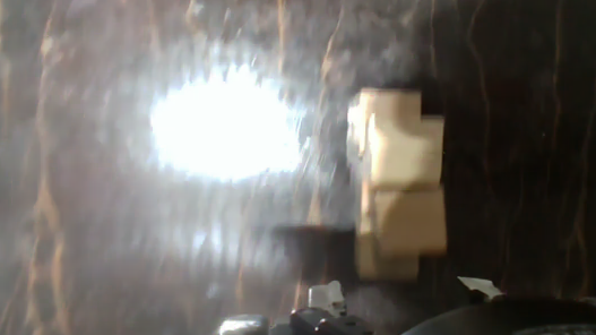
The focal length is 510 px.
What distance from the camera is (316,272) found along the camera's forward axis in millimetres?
286

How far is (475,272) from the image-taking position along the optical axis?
28.5 cm

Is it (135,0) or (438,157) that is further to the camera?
(135,0)

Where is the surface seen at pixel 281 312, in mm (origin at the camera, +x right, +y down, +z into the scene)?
(-10, 82, 288)

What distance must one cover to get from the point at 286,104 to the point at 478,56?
10.6 cm

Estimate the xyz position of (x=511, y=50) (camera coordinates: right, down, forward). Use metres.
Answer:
(0.114, -0.062, 0.273)

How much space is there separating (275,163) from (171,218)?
6.5cm

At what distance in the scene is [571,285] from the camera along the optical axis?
28.6 centimetres

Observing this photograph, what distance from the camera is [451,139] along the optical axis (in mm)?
278

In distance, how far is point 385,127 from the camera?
21.8 cm

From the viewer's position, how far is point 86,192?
282 millimetres

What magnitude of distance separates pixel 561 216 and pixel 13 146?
0.301m

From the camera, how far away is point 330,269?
28.5 centimetres

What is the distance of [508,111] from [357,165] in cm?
8.8

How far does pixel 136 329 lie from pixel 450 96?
217 millimetres

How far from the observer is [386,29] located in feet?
0.892

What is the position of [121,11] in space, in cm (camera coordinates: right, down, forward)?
(-9.2, -8.1, 27.2)

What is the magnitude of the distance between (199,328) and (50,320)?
8.3 cm

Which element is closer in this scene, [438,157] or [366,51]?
[438,157]

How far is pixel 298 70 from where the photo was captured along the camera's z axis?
10.80 inches

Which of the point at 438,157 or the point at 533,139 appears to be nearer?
the point at 438,157
